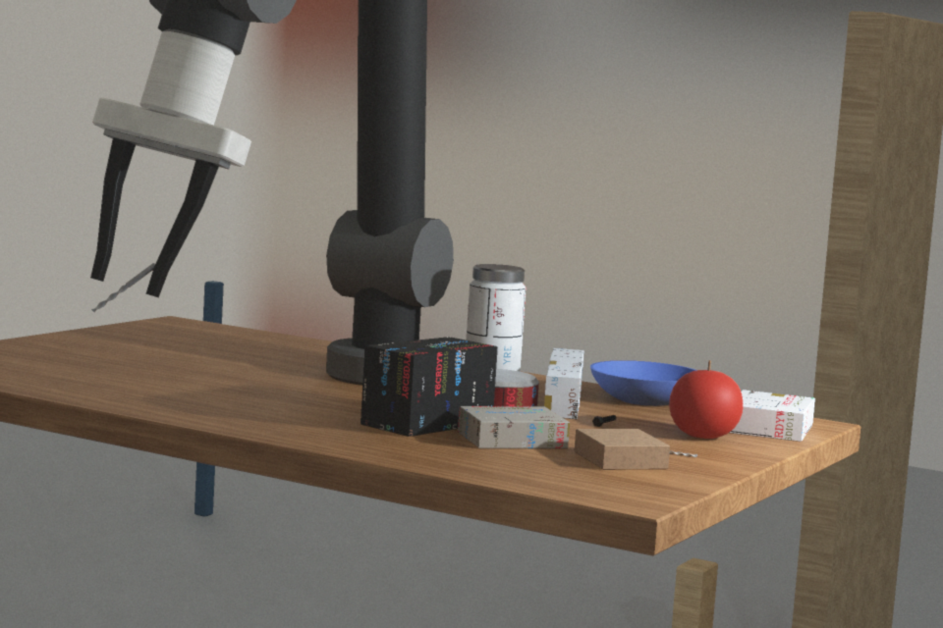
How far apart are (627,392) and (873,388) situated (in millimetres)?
1939

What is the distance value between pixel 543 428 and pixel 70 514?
3465 millimetres

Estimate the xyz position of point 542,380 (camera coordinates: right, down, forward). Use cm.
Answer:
(8.1, 7.5, 204.0)

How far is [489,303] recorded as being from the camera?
1.915m

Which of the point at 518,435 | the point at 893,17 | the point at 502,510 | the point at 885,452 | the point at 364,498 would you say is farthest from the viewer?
the point at 364,498

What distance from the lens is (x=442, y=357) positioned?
1.707 meters

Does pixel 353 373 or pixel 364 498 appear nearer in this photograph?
pixel 353 373

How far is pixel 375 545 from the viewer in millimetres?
4803

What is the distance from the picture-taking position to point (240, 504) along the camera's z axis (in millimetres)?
5130

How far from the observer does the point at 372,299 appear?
194.4cm

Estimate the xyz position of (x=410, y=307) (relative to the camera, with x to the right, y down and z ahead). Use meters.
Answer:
(-0.067, -0.007, 1.953)

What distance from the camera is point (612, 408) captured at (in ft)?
6.220

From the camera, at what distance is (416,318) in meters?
1.966

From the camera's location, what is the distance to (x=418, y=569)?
15.091ft

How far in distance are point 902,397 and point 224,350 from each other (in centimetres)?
220.8

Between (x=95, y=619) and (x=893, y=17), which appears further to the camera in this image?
(x=95, y=619)

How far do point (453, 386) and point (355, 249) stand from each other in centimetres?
27.6

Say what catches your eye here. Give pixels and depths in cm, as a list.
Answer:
- bowl [637, 387]: 189.3 cm
